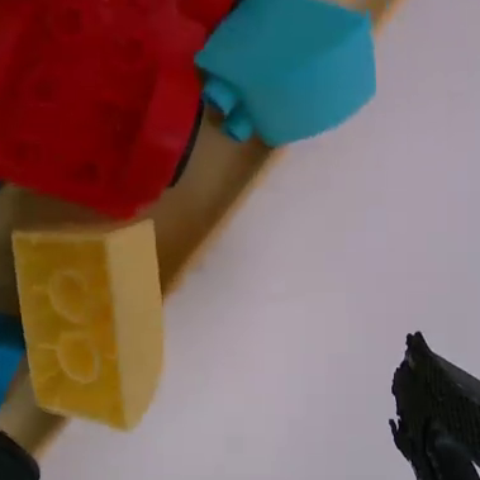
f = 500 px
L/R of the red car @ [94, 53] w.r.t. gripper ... Left
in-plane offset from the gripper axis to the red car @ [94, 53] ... 1.9 centimetres to the left; 5.2 centimetres up
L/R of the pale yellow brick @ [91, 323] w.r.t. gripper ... Left
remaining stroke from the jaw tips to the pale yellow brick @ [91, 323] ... 2.3 centimetres
